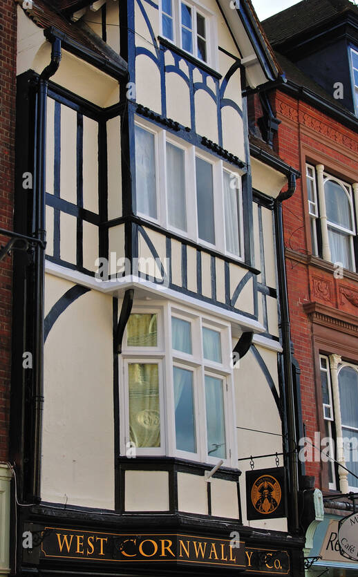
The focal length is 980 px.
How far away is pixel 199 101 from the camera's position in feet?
48.6

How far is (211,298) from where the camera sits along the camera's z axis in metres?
13.8

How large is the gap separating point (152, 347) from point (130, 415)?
3.11 ft

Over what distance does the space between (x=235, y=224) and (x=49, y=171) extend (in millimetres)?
3503

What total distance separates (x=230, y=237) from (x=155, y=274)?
226 centimetres

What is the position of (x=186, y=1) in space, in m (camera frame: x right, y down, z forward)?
(0.12, -4.47, 15.30)

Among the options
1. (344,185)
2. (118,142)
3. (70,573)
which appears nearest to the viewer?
(70,573)

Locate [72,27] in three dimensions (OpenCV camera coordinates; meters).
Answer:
(-1.57, -3.84, 14.38)

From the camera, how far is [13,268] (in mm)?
11914

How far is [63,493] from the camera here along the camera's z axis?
11382 millimetres

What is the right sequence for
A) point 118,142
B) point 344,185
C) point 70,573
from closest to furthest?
point 70,573, point 118,142, point 344,185

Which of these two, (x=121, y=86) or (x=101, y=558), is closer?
(x=101, y=558)

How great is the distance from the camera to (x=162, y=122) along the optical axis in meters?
13.7

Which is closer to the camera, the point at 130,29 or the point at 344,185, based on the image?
the point at 130,29

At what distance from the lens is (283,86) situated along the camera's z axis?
1825cm

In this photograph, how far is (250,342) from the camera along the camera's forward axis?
47.6 feet

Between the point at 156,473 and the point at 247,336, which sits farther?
the point at 247,336

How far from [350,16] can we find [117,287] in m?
10.6

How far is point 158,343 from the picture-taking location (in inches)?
504

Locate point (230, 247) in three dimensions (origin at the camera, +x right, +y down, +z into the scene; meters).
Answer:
(0.77, -0.61, 14.67)

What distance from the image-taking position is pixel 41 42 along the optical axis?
1264 centimetres

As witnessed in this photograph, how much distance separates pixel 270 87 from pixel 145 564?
8.64 m

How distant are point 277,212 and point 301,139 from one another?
2.26 m
